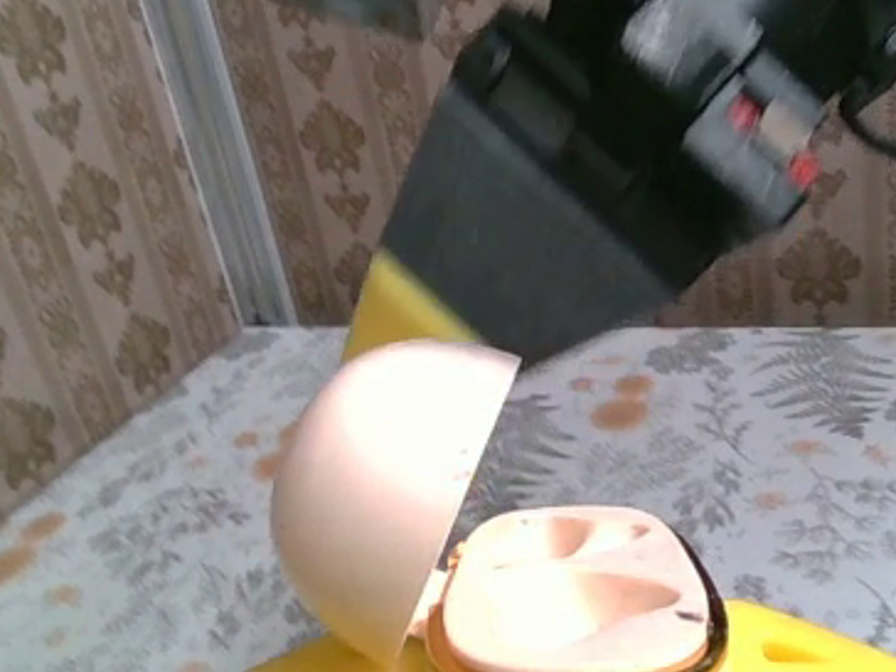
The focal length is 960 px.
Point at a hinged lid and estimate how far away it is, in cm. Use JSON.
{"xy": [377, 468], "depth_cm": 6.6}
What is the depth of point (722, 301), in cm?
82.4
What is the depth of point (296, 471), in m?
0.069
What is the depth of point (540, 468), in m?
0.617
